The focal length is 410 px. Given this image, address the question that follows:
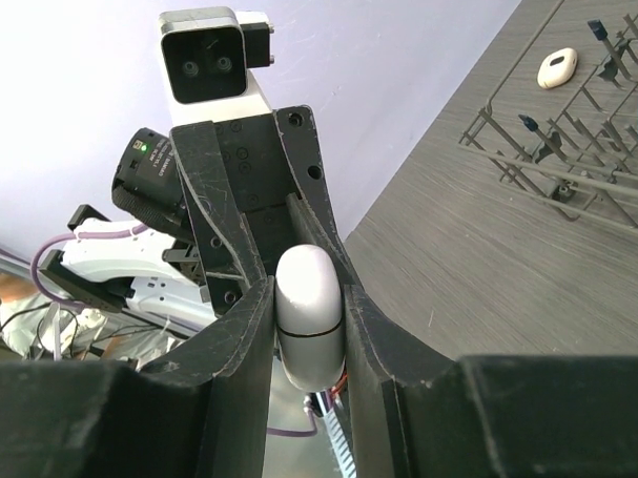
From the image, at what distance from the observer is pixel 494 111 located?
2.095ft

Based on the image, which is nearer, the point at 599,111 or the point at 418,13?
the point at 599,111

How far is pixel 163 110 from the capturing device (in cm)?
71.2

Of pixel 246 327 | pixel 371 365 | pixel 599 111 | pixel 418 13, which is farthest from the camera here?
pixel 418 13

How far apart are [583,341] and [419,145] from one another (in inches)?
18.94

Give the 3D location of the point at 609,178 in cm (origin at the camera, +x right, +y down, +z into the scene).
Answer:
(27.9, -5.9, 39.4)

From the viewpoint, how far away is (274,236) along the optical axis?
222 mm

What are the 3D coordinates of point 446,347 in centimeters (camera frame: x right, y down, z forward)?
(15.5, 13.2, 50.0)

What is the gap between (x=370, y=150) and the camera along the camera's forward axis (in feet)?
2.750

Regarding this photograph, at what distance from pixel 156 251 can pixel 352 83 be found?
0.537 meters

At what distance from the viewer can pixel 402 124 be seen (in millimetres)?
833

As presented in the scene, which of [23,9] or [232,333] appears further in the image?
[23,9]

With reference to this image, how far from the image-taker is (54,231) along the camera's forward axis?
29.46 inches

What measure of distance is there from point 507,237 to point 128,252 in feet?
1.424

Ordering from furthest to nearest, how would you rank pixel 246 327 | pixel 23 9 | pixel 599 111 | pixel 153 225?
pixel 23 9 > pixel 599 111 > pixel 153 225 > pixel 246 327

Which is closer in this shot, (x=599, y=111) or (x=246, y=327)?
(x=246, y=327)

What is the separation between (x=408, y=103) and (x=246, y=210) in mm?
687

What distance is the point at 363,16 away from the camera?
0.734 metres

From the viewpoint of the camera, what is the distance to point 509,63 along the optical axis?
667 mm

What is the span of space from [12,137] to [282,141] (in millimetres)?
681

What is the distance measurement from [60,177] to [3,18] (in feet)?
0.799

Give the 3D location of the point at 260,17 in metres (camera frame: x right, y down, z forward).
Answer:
(-0.031, -0.118, 0.217)

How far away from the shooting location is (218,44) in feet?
0.684
